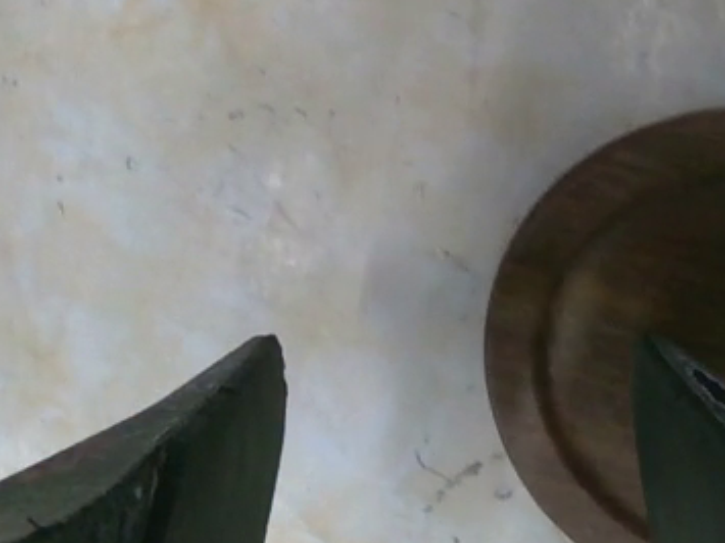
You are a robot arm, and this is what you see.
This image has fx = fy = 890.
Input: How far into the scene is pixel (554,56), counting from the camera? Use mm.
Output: Pixel (554,56) sits about 149 millimetres away.
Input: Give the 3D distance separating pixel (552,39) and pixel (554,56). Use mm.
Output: Just about 3 millimetres.
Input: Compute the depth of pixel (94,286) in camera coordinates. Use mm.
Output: 207 millimetres, roughly.
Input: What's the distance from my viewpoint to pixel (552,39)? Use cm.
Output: It's about 14.8 centimetres away.
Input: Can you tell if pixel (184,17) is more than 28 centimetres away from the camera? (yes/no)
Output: no
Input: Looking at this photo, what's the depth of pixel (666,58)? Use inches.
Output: Around 5.5 inches.
